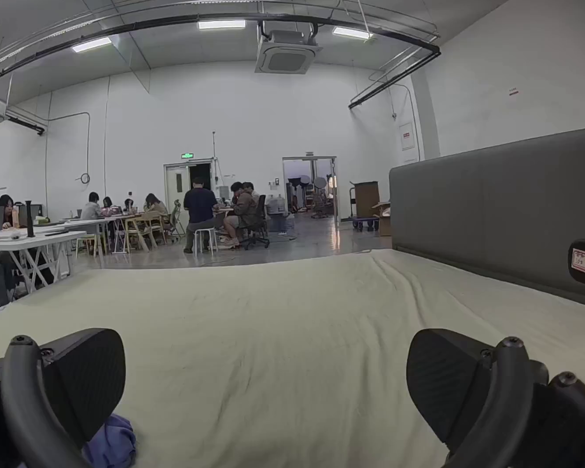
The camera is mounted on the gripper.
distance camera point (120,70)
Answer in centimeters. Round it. 535 cm
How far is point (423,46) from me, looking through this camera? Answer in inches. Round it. 145 in
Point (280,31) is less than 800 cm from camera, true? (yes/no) yes
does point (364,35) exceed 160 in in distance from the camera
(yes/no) yes
